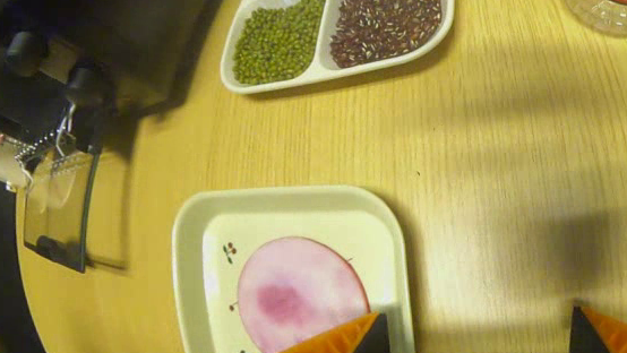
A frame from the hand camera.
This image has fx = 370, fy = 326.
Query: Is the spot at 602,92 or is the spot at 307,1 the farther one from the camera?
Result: the spot at 307,1
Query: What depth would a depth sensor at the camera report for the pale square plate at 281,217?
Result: 7.8 inches
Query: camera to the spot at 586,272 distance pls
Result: 4.6 inches
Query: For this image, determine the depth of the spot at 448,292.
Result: 5.8 inches
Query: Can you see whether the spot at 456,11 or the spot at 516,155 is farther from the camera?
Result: the spot at 456,11
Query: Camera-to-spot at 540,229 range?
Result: 5.2 inches
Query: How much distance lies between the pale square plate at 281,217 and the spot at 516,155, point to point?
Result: 5.0 inches
